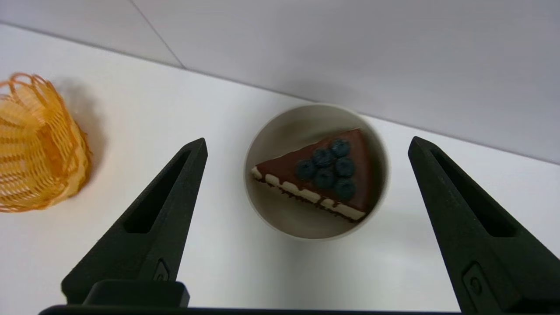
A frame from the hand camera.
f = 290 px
Which of pixel (32,157) and pixel (324,187) is at the front, depth-wise?
Pixel (324,187)
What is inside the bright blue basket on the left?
The basket is yellow-orange, not blue, and looks empty.
I need to know: is the grey-white bowl at (316,172) over 40 cm from the camera? Yes or no?
No
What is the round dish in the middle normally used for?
Holding or serving food
ok so pixel (159,90) and pixel (361,92), which one is further away from the camera in this shot
Pixel (159,90)
distance pixel (361,92) and the grey-white bowl at (316,172)
9.5 cm
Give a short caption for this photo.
Slice of cake in a bowl beside a basket
